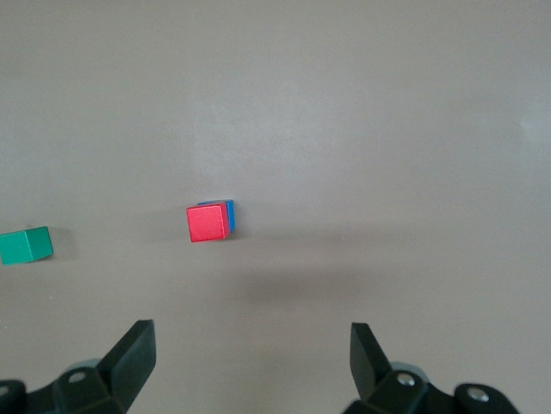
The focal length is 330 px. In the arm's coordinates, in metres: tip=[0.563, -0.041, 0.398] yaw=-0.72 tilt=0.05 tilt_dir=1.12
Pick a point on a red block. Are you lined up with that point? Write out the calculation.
Red block: pixel (208, 224)
Going straight down, the gripper lands at: (272, 227)
Error right in the picture ≈ -0.087 m
Error up in the picture ≈ 0.018 m
Picture right, in the arm's axes = (cos(yaw), sin(yaw)) = (cos(-0.72), sin(-0.72)) = (0.752, -0.659)
Picture up, in the arm's axes = (-sin(yaw), cos(yaw)) = (0.659, 0.752)
Move = error right * picture right + error up * picture up = -0.087 * (0.752, -0.659) + 0.018 * (0.659, 0.752) = (-0.054, 0.071) m
Target = tip + move = (0.563, -0.041) + (-0.054, 0.071) = (0.509, 0.030) m
Length of the move = sqrt((-0.054)^2 + 0.071^2) = 0.089 m
Lined up (within 0.02 m)? 0.089 >= 0.02, so no
